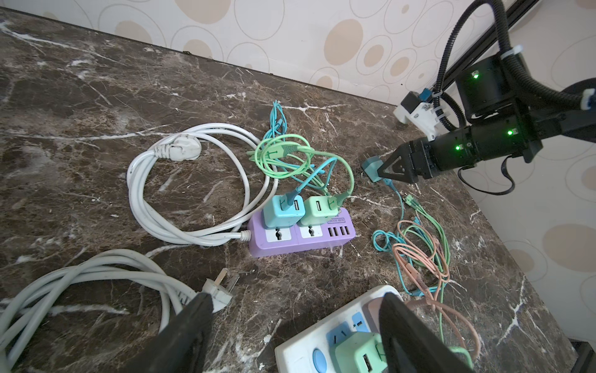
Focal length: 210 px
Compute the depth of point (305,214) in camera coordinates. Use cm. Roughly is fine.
26 cm
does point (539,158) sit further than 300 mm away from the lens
Yes
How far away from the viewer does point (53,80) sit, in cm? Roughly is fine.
28 cm
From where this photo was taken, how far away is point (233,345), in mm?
217 mm
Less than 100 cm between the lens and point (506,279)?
Yes
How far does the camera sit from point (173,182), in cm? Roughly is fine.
28 cm
